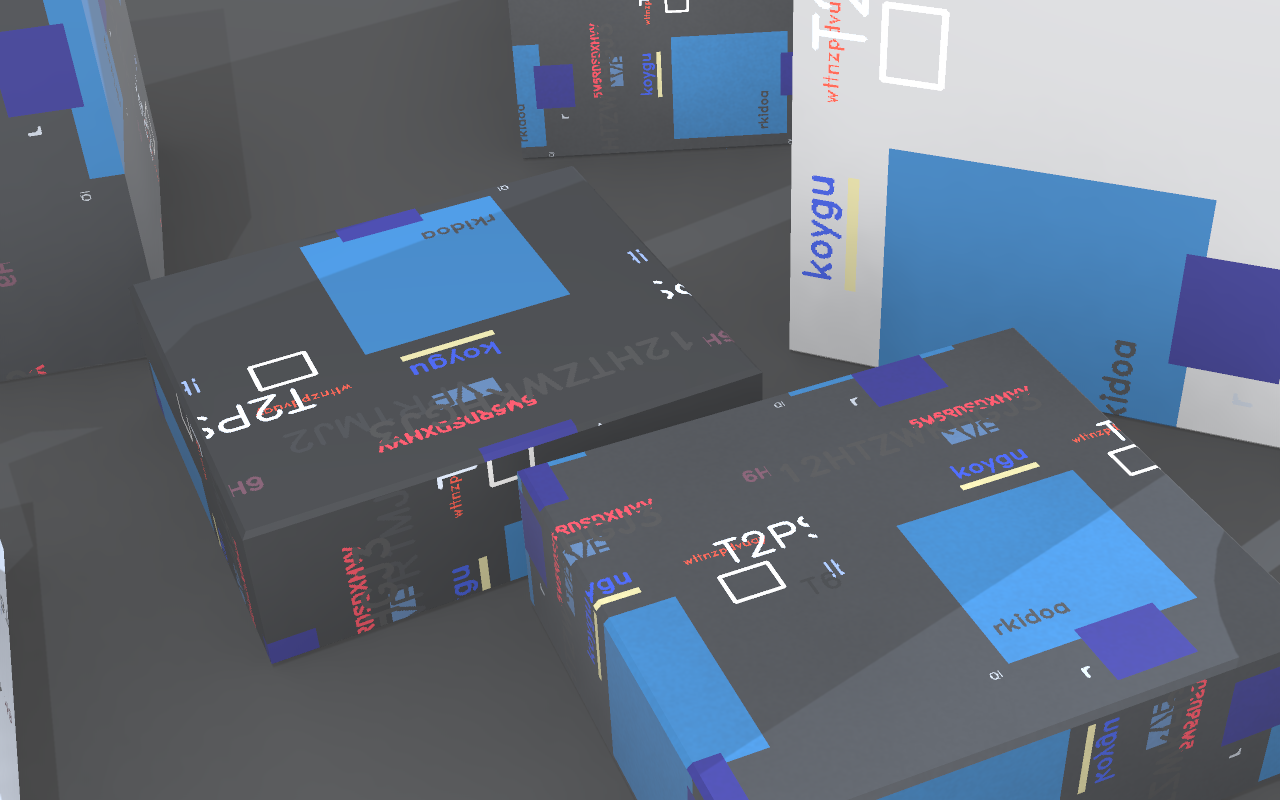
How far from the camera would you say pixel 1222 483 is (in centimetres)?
29.1

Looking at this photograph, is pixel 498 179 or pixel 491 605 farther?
pixel 498 179

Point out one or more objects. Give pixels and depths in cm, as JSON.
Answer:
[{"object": "box", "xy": [417, 393], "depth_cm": 27.6}]

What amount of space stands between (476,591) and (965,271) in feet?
0.322

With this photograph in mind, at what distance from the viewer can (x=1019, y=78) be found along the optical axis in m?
0.276

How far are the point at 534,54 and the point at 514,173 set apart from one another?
26 millimetres

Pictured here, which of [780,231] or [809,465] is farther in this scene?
[780,231]

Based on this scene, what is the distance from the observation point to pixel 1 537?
0.293 meters

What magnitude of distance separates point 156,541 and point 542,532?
7.5 cm

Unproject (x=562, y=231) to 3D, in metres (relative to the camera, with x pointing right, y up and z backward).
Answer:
(-0.014, 0.030, -0.312)

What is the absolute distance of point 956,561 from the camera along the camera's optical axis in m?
0.239

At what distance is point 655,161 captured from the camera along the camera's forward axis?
383 mm

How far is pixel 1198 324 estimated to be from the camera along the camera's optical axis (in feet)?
0.949

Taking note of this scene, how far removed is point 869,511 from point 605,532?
0.121 ft

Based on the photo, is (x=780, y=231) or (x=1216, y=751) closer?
(x=1216, y=751)

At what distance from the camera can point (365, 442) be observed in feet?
0.876

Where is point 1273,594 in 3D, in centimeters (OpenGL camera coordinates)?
(8.2, -2.5, -23.1)

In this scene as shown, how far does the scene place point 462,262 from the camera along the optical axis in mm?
306
